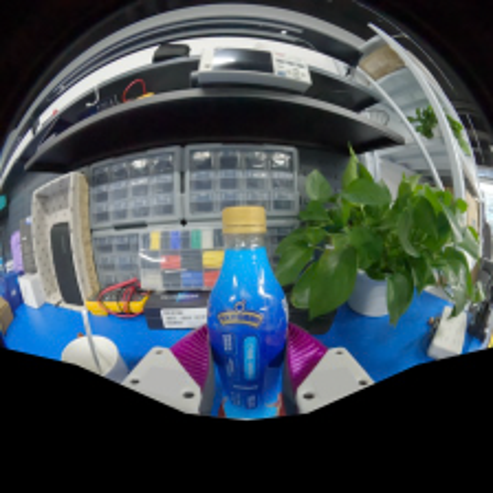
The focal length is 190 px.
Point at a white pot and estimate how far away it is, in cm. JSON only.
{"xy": [368, 298], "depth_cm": 32.0}
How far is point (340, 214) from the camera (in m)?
0.281
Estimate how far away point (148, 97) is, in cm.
23.8
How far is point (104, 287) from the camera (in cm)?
41.4
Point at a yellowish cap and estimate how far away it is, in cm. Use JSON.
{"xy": [247, 218], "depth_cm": 10.3}
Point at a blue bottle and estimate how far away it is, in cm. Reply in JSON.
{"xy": [247, 318], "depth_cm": 9.6}
